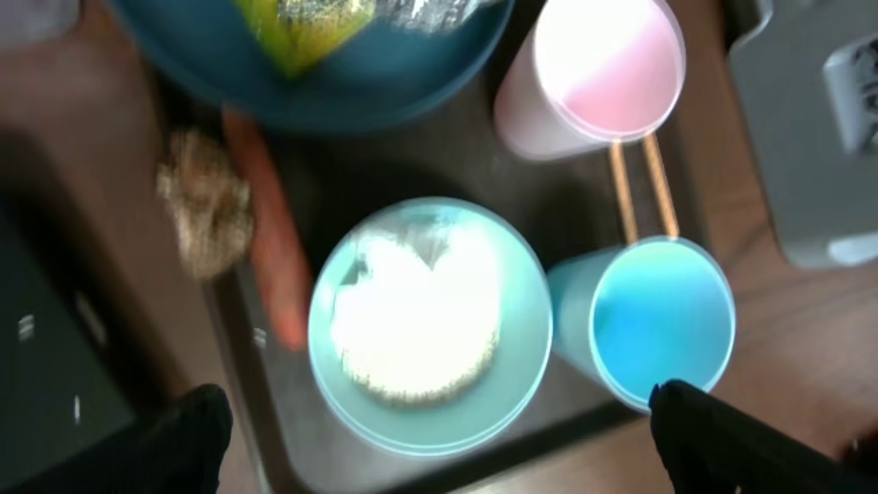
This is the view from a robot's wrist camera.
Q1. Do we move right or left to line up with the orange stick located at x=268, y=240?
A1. Hmm, left.

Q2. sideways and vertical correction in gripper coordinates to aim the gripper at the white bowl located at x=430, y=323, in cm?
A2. The sideways and vertical offset from the gripper's axis to the white bowl located at x=430, y=323 is 0.6 centimetres left and 7.6 centimetres down.

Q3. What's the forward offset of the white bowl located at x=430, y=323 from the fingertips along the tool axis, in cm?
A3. The white bowl located at x=430, y=323 is 13.6 centimetres ahead.

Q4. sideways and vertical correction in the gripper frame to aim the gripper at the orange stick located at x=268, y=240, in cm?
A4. The gripper should go 8.4 centimetres left and 2.0 centimetres down.

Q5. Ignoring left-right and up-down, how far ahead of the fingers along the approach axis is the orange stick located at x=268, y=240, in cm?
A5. That'd be 12.5 centimetres.

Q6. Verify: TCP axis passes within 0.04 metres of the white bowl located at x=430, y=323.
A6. no

